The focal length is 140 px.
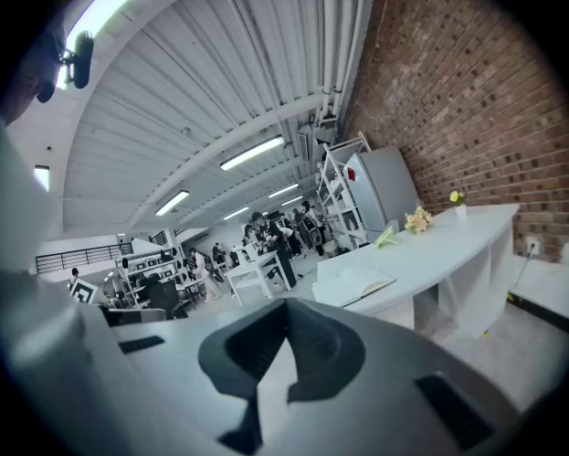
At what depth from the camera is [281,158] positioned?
138.00 inches

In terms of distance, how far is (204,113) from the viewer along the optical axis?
1402 millimetres

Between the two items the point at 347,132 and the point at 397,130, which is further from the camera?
the point at 347,132

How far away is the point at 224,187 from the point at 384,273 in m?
4.147

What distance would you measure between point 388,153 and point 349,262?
1269mm

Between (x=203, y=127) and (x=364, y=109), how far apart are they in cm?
230.4

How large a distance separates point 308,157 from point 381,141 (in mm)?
2076

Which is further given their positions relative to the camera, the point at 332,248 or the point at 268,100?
the point at 332,248

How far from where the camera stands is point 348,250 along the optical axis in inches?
105.01

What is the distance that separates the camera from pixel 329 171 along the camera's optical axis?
8.279ft

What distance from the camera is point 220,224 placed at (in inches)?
167.43

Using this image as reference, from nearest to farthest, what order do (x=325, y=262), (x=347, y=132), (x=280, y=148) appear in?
(x=325, y=262)
(x=347, y=132)
(x=280, y=148)

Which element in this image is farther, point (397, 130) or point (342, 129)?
point (342, 129)

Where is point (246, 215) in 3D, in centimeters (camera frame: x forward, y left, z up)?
(430.7, 122.5, 40.7)

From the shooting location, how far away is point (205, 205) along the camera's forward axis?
4080mm

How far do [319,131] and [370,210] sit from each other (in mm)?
1843

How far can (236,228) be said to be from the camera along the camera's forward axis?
166.62 inches

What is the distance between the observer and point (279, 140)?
210.0cm

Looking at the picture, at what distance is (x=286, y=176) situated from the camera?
4254 mm

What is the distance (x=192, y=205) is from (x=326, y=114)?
4175 millimetres

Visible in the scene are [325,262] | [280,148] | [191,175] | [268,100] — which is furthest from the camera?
[280,148]

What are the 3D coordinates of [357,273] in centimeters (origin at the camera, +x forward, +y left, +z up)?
(55.6, -32.6, -20.5)

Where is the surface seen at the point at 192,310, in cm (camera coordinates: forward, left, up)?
(278.2, 231.1, -204.9)
